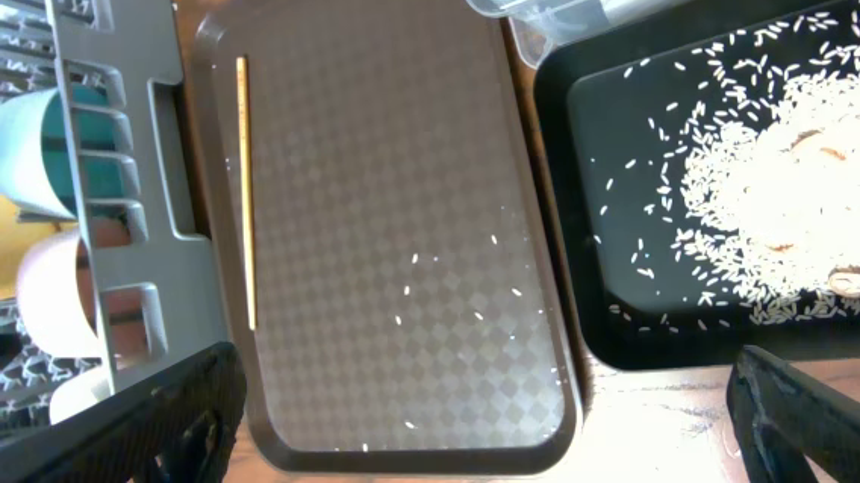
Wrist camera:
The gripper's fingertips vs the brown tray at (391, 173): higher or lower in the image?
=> The gripper's fingertips are lower in the image.
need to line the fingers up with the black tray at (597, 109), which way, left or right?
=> Easy: right.
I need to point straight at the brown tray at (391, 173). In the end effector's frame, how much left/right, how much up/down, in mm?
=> Move the gripper 69 millimetres left and 60 millimetres down.
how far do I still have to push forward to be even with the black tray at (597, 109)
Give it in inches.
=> 9 inches from the fingertips.
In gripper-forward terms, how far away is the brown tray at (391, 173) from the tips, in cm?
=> Approx. 28 centimetres.
